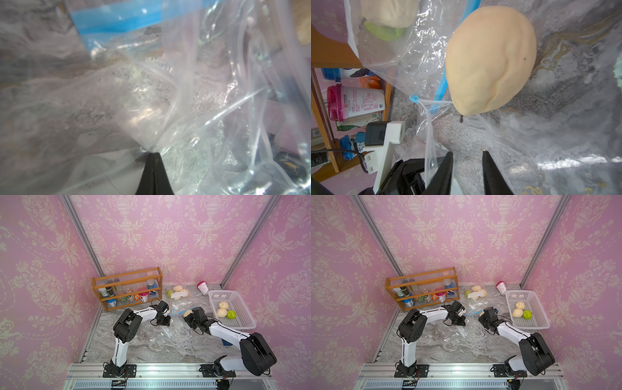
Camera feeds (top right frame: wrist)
<question>Robot, how far forward along the approach axis is the smooth cream egg-shaped pear seen at (491, 58) from your fingertips? Use mm. No need to be exact. Use a full sentence.</question>
<answer>Moving straight along its axis, the tool tip reaches the level of the smooth cream egg-shaped pear seen at (491, 58) after 16 millimeters.</answer>
<question>How far to the left or right of where the gripper is pointing is the smooth cream egg-shaped pear seen at (491, 58)? Use mm. No need to be exact. Use a full sentence.</question>
<answer>Laterally, the smooth cream egg-shaped pear seen at (491, 58) lies away from the gripper tips by 16 millimeters right.</answer>
